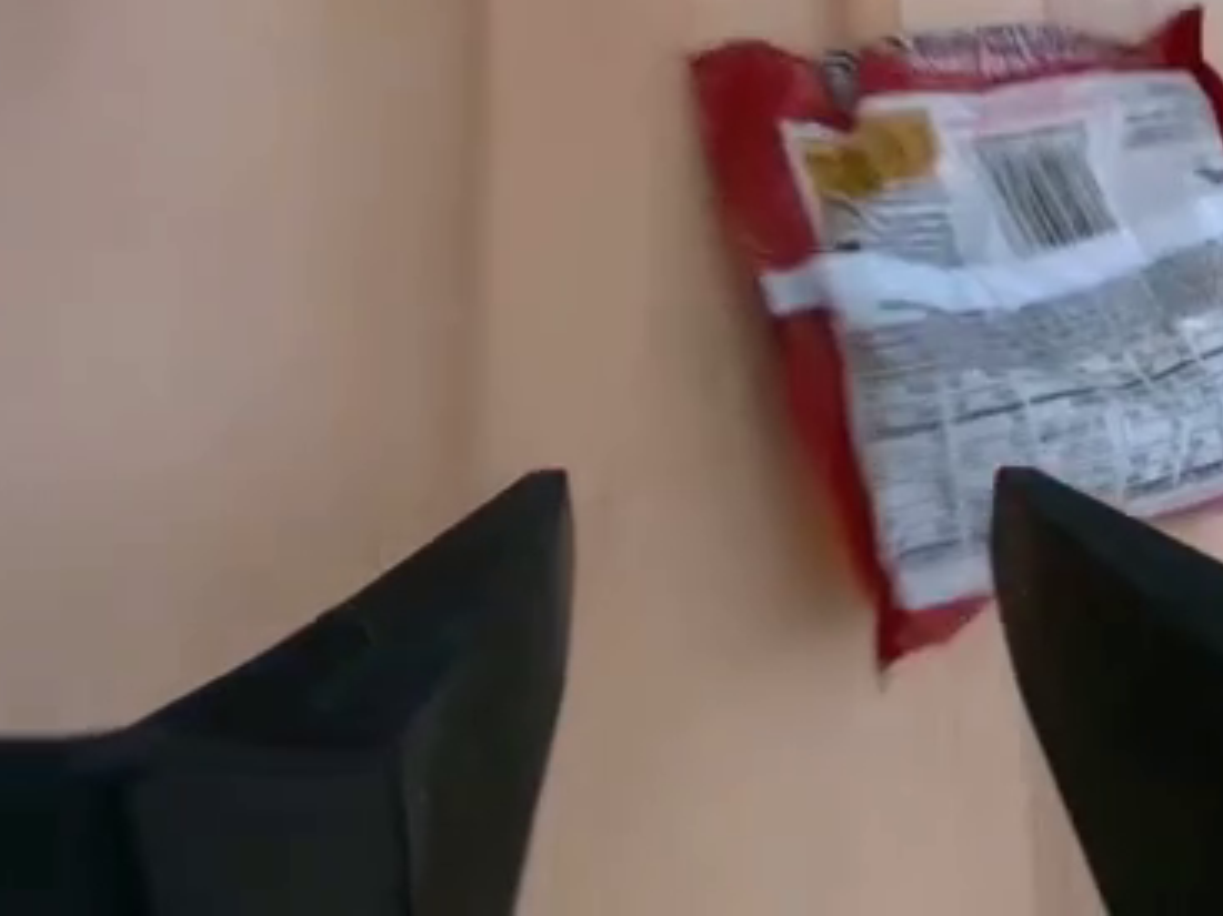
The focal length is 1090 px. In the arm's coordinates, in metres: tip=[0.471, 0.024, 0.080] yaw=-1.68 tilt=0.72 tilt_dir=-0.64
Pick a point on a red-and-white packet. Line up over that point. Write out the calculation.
Red-and-white packet: at (991, 201)
Going straight down, the gripper lands at: (545, 544)
Offset right in the picture ≈ 0.081 m
Offset up in the picture ≈ 0.066 m
Picture right, in the arm's axes = (cos(yaw), sin(yaw)) = (cos(-1.68), sin(-1.68)) = (-0.109, -0.994)
Picture up, in the arm's axes = (-sin(yaw), cos(yaw)) = (0.994, -0.109)
Move = offset right · picture right + offset up · picture up = 0.081 · (-0.109, -0.994) + 0.066 · (0.994, -0.109) = (0.057, -0.088) m
Target = tip + move = (0.471, 0.024) + (0.057, -0.088) = (0.528, -0.064) m
Length of the move = √(0.057² + (-0.088)²) = 0.105 m
Lined up to begin with (within 0.02 m)? 0.105 ≥ 0.02, so no
